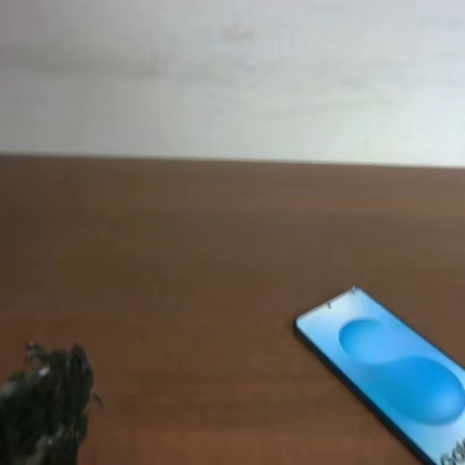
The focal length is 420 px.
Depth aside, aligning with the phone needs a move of 0.08m right and 0.15m down.
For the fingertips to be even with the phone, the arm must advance 0.14m.
